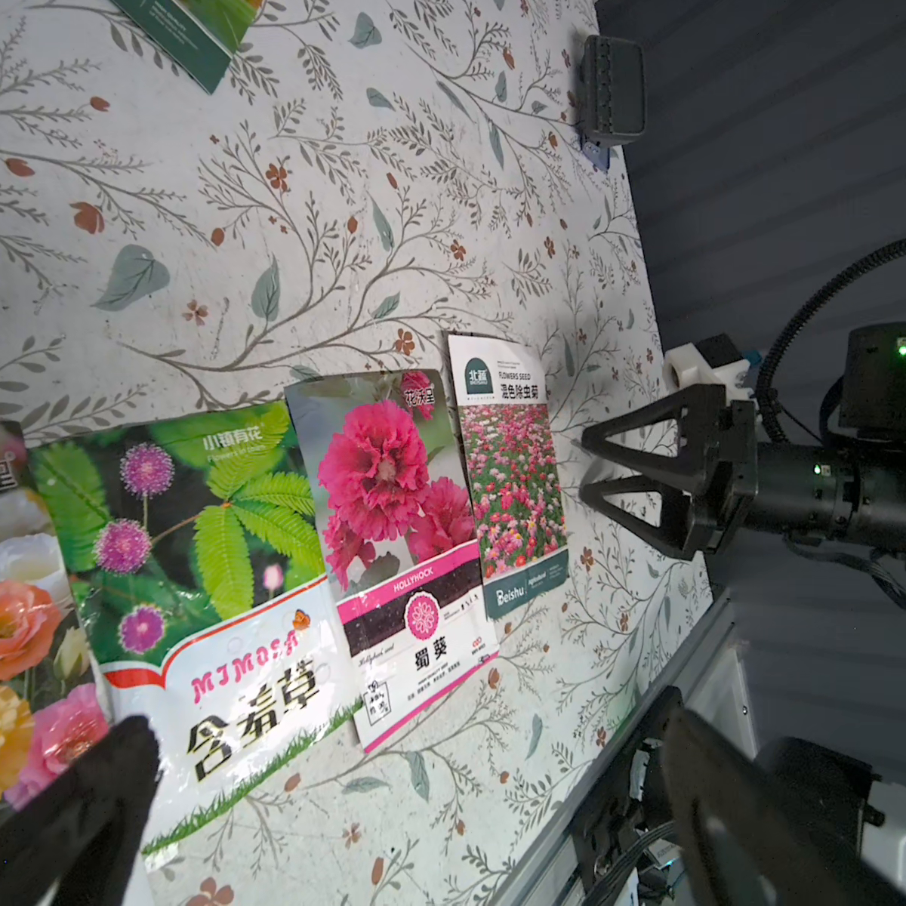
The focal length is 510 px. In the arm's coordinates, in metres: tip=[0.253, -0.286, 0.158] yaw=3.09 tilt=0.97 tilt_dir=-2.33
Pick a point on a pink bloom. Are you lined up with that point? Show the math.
Pink bloom: at (373, 473)
Going straight down, the gripper lands at: (150, 654)
Error right in the image ≈ 0.106 m
Error up in the image ≈ 0.078 m
Image right, in the arm's axes = (cos(yaw), sin(yaw)) = (cos(3.09), sin(3.09)) = (-0.999, 0.052)
Image up, in the arm's axes = (-sin(yaw), cos(yaw)) = (-0.052, -0.999)
Move = error right · image right + error up · image up = 0.106 · (-0.999, 0.052) + 0.078 · (-0.052, -0.999) = (-0.110, -0.072) m
Target = tip + move = (0.253, -0.286) + (-0.110, -0.072) = (0.143, -0.358) m
Distance to move = √((-0.110)² + (-0.072)²) = 0.131 m
Lined up (within 0.02 m)? 0.131 ≥ 0.02, so no
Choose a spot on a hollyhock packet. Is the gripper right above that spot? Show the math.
Hollyhock packet: at (373, 423)
Going straight down, the gripper lands at: (150, 654)
Error right in the image ≈ 0.105 m
Error up in the image ≈ 0.104 m
Image right, in the arm's axes = (cos(yaw), sin(yaw)) = (cos(3.09), sin(3.09)) = (-0.999, 0.052)
Image up, in the arm's axes = (-sin(yaw), cos(yaw)) = (-0.052, -0.999)
Move = error right · image right + error up · image up = 0.105 · (-0.999, 0.052) + 0.104 · (-0.052, -0.999) = (-0.110, -0.098) m
Target = tip + move = (0.253, -0.286) + (-0.110, -0.098) = (0.143, -0.384) m
Distance to move = √((-0.110)² + (-0.098)²) = 0.147 m
Lined up (within 0.02 m)? 0.147 ≥ 0.02, so no
